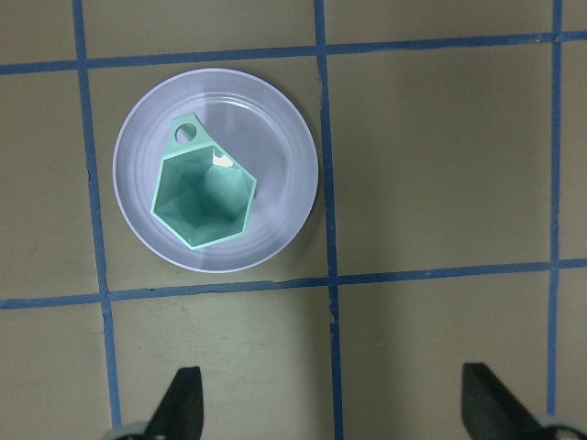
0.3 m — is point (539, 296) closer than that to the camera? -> no
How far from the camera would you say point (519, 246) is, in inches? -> 18.1 in or so.
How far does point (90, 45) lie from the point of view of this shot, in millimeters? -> I'd estimate 427 mm.
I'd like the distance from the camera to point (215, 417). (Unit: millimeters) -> 468 mm or so.
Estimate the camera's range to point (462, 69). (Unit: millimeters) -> Depth: 441 mm.
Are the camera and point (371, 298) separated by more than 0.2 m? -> yes
